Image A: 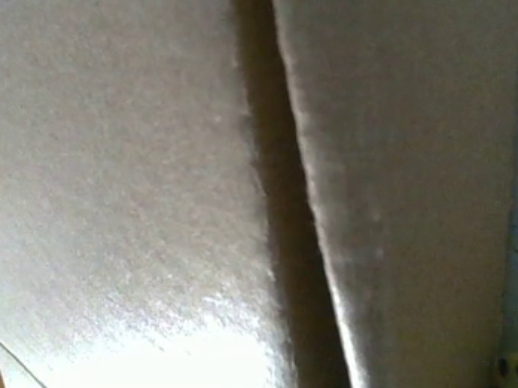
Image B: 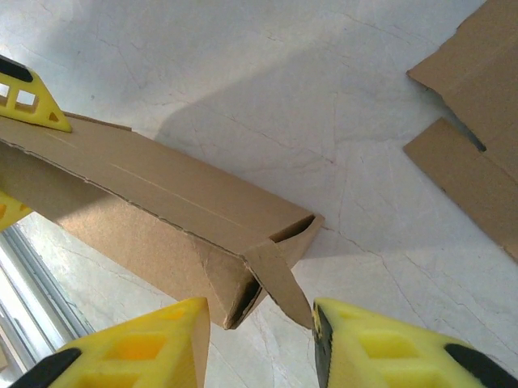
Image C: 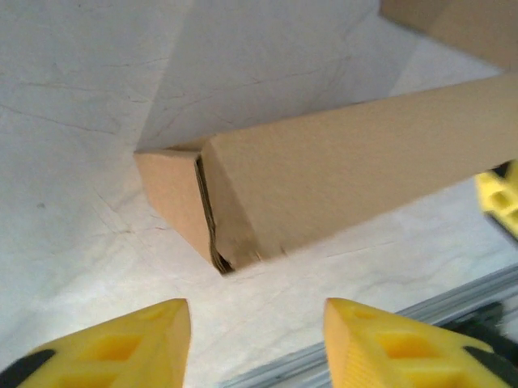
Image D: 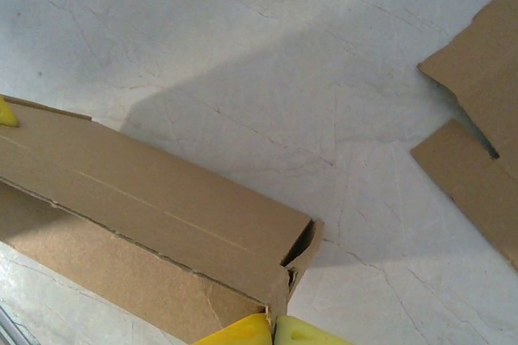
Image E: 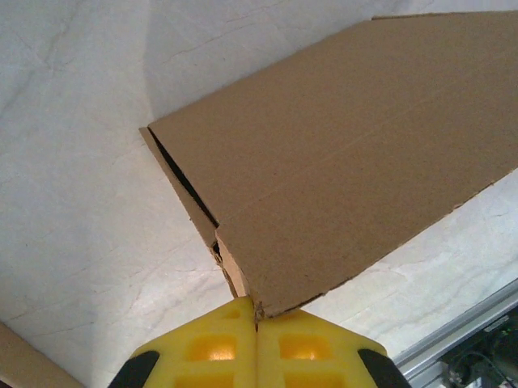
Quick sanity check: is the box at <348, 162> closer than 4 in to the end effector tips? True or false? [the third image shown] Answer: true
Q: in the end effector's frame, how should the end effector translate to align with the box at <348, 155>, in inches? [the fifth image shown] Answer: right by 1.3 in; up by 1.3 in
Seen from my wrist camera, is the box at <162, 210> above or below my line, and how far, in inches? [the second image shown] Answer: up by 0.6 in
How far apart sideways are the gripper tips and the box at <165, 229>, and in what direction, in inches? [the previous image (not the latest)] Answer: left by 1.3 in
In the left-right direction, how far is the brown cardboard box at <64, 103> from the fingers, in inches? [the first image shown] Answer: left by 1.2 in
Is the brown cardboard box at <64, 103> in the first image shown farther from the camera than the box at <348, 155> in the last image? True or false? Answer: false
